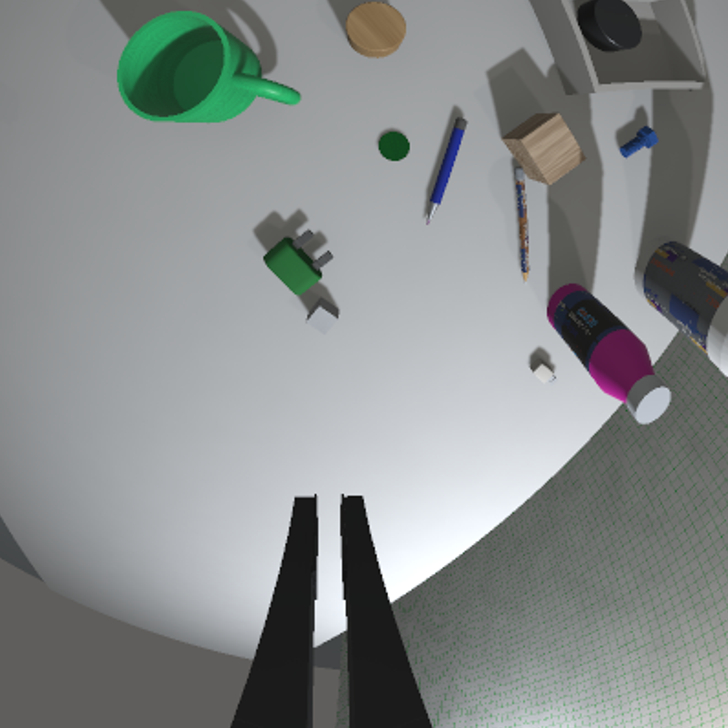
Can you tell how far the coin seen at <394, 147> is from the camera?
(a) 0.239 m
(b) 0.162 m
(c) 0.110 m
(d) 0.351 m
a
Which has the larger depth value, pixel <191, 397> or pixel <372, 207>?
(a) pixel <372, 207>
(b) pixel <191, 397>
b
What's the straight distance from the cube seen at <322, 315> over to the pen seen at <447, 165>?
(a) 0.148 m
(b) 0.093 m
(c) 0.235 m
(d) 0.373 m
a
